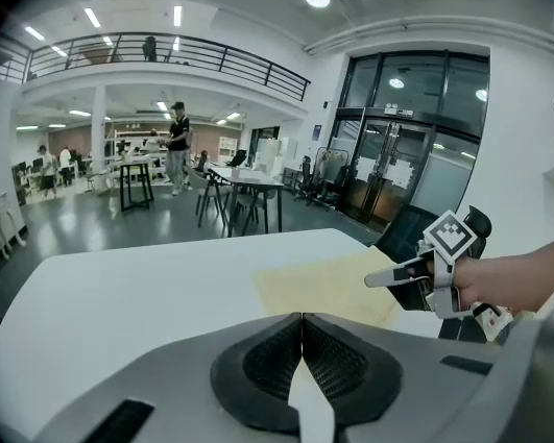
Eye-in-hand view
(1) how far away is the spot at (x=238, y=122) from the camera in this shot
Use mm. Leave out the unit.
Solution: 5999
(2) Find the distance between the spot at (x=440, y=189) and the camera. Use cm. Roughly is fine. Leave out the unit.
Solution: 202
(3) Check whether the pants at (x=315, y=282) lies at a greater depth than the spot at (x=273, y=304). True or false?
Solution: True.
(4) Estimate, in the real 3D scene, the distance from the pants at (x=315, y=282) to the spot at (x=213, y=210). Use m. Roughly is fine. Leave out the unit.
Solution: 2.57
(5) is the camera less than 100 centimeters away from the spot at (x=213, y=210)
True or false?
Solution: False.
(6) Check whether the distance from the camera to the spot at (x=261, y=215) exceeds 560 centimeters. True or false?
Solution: False.
